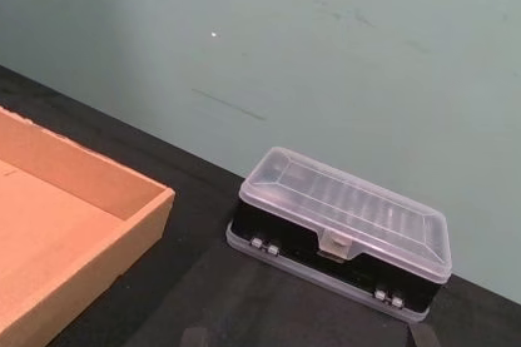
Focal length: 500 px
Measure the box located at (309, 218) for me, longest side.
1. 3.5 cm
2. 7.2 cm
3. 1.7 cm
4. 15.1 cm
4. 15.1 cm
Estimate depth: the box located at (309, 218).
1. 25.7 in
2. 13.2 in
2. 13.2 in
